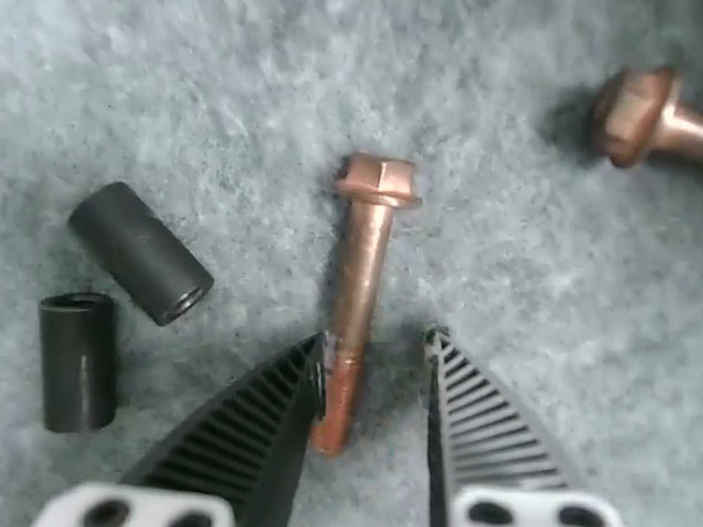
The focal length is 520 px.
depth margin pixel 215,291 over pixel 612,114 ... 3.5 cm
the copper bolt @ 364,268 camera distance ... 12.6 cm
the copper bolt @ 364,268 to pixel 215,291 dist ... 4.5 cm
